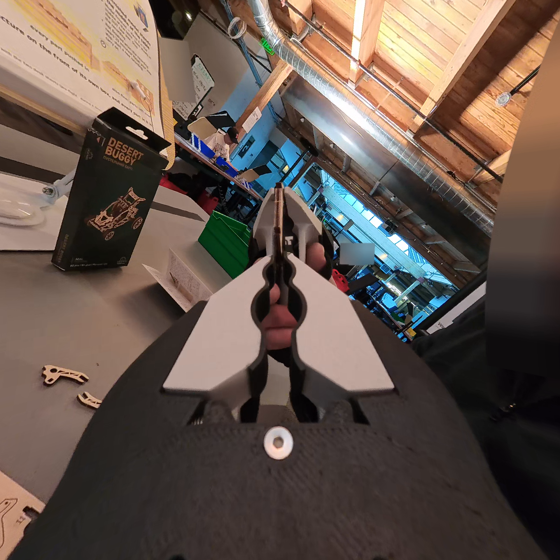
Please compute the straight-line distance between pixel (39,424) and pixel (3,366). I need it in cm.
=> 5.9 centimetres
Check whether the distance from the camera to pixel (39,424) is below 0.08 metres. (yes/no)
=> no
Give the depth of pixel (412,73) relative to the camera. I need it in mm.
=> 3325 millimetres
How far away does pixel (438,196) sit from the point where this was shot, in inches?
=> 154.6 inches
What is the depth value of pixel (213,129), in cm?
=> 274.1 centimetres
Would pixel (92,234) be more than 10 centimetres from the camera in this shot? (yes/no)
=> yes
